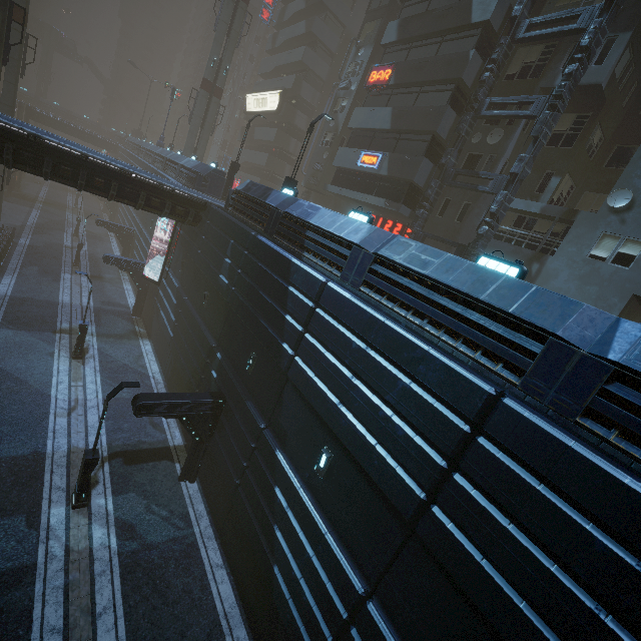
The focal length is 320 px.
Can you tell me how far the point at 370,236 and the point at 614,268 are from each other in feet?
41.7

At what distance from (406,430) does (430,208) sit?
673 inches

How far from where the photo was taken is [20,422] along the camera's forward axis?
14.8 metres

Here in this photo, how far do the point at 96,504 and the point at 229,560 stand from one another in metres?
5.82

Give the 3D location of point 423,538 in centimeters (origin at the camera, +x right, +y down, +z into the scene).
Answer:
(220, 467, 687)

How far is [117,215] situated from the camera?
47.4 m

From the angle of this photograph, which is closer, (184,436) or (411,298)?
(411,298)

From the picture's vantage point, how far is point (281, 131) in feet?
128

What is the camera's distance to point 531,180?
63.1 ft

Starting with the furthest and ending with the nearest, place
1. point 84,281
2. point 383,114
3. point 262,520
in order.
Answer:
point 84,281, point 383,114, point 262,520

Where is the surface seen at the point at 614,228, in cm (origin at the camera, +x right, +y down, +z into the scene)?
(1370, -427, 1494)

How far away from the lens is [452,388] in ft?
22.4

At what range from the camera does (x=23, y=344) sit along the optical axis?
19.5 metres

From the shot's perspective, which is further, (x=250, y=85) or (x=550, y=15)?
(x=250, y=85)

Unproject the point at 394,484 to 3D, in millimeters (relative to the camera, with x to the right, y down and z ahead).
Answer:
(1736, 3862, 7559)

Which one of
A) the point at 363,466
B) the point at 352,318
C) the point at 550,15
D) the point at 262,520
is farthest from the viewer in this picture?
the point at 550,15

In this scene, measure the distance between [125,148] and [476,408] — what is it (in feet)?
214

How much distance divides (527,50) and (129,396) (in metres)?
31.4

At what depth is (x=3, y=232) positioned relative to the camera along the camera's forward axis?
103ft

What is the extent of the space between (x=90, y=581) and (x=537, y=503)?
13674 millimetres

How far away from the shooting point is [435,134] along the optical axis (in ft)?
65.4

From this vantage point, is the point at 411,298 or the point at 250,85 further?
the point at 250,85

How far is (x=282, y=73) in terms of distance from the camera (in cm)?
4216
